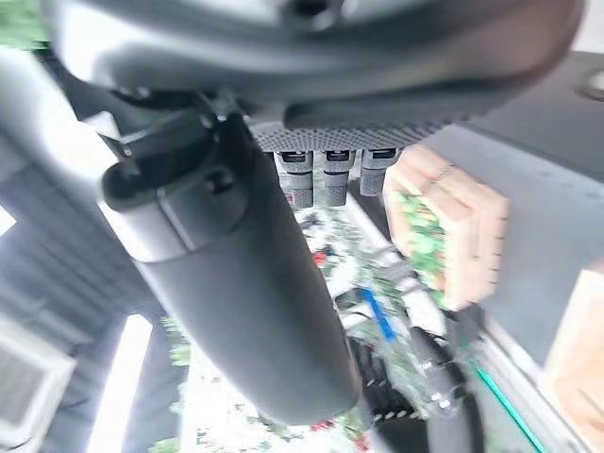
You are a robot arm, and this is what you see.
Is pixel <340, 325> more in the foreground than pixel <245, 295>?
no
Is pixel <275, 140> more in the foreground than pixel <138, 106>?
no
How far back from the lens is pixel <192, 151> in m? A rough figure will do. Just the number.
0.06
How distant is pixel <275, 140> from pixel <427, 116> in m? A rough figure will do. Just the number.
0.04
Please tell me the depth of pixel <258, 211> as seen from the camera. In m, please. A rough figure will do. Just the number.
0.07
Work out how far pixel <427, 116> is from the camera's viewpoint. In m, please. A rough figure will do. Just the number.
0.06
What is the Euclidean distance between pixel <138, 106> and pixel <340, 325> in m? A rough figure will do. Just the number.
0.09
